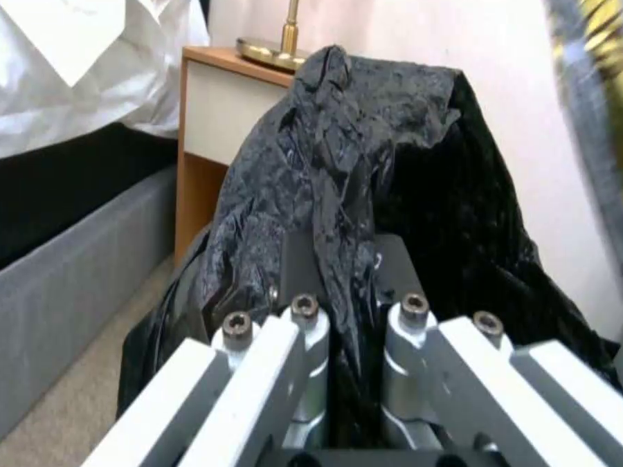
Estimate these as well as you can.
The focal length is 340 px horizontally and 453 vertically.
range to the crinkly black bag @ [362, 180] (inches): 4.8
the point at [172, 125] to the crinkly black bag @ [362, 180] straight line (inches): 28.3
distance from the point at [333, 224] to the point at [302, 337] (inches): 1.4
